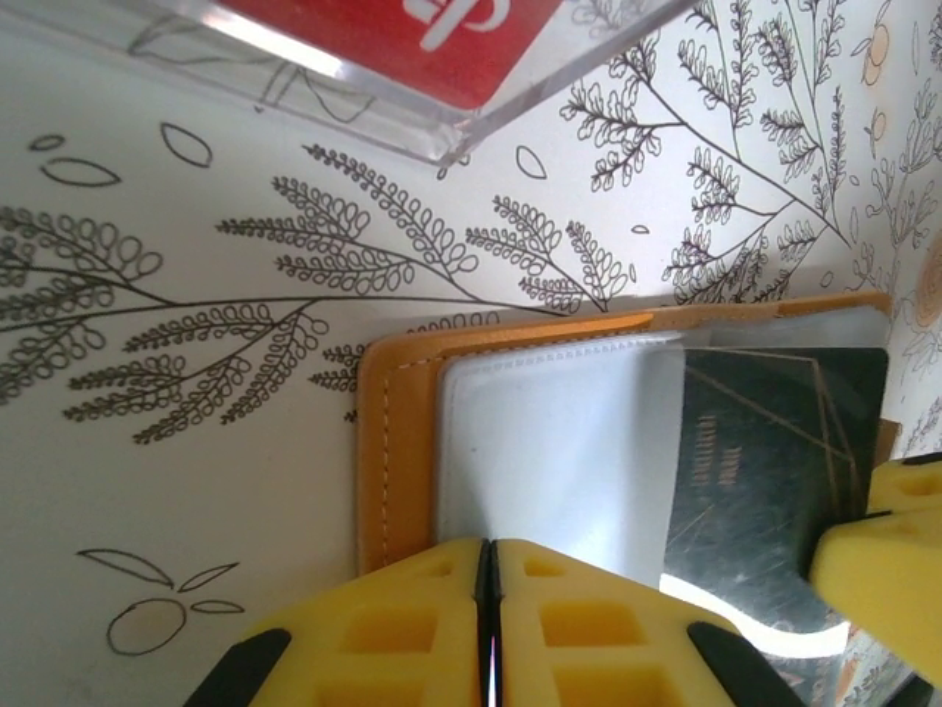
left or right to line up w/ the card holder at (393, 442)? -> left
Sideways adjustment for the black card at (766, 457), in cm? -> right by 5.6
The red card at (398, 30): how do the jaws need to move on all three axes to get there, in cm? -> left by 1.0, up by 7.6, back by 0.2
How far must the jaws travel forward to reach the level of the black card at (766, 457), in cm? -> 2.4
